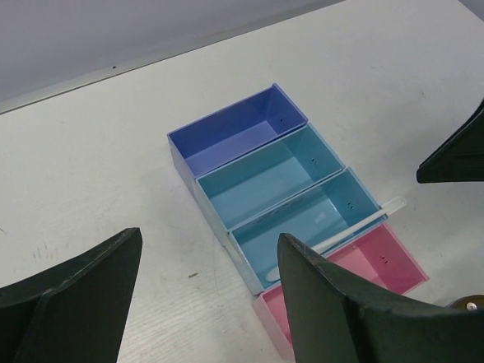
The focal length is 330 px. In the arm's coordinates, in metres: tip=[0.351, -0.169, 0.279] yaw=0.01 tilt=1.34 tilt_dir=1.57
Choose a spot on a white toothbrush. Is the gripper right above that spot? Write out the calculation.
White toothbrush: pixel (388, 209)
Going straight down, the gripper lands at: (207, 313)
Error right in the image: about 0.197 m
Error up in the image: about 0.101 m
Image right, in the arm's axes = (cos(yaw), sin(yaw)) = (cos(0.01), sin(0.01)) = (1.000, 0.010)
Image up, in the arm's axes = (-sin(yaw), cos(yaw)) = (-0.010, 1.000)
Move = error right * image right + error up * image up = 0.197 * (1.000, 0.010) + 0.101 * (-0.010, 1.000) = (0.196, 0.103) m
New position = tip + move = (0.351, -0.169) + (0.196, 0.103) = (0.547, -0.066) m
Length of the move = sqrt(0.196^2 + 0.103^2) = 0.221 m
Lined up (within 0.02 m)? 0.221 >= 0.02, so no
